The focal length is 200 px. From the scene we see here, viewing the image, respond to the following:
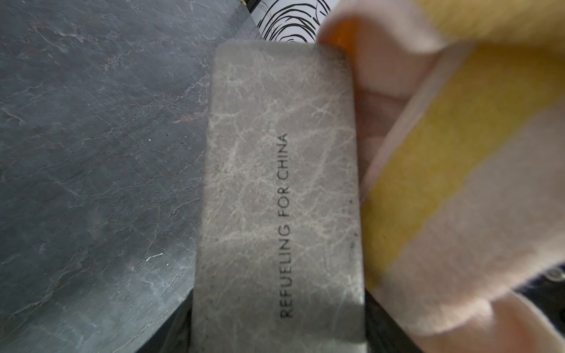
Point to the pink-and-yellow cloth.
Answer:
[458, 159]

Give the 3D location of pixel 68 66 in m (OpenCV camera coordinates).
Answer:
(-0.212, -0.105, 0.196)

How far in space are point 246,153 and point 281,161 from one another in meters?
0.015

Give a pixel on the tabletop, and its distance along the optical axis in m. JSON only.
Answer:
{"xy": [92, 153], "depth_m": 0.186}

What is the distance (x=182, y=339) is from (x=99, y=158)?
0.196 m

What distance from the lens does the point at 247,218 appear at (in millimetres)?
77

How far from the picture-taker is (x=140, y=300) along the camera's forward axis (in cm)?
17.4

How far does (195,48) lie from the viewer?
35.4 centimetres

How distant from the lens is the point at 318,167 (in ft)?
0.270

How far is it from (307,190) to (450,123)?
0.166 feet

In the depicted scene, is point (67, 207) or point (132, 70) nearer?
point (67, 207)

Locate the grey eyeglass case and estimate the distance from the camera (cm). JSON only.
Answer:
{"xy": [275, 183], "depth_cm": 8.1}

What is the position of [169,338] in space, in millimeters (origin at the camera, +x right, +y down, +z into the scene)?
(-39, 52, 68)

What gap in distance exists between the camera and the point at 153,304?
18.0 centimetres

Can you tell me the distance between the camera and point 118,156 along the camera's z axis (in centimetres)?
20.1

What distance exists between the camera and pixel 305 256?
0.246 ft

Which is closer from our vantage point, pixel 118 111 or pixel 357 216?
pixel 357 216

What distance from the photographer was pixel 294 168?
0.082 meters

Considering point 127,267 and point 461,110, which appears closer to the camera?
point 461,110

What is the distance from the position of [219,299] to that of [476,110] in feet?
0.327
